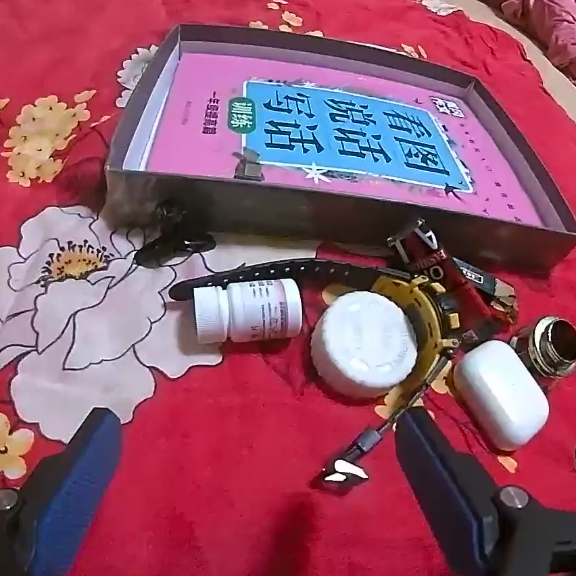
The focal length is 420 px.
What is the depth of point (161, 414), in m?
0.16
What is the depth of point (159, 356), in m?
0.18
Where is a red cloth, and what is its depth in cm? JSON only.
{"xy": [211, 571], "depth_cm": 13.0}
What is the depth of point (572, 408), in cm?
19.3
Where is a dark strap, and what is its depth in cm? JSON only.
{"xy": [324, 272], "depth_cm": 20.3}
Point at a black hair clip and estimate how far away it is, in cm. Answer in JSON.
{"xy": [182, 235], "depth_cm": 20.6}
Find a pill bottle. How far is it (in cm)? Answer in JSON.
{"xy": [260, 308], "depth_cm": 17.7}
